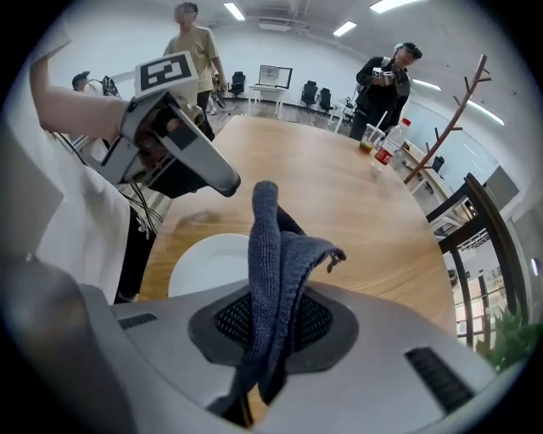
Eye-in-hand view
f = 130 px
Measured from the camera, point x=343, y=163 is 372 mm away.
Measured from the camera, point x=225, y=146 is 328 mm away.
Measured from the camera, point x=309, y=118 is 3410 mm away.
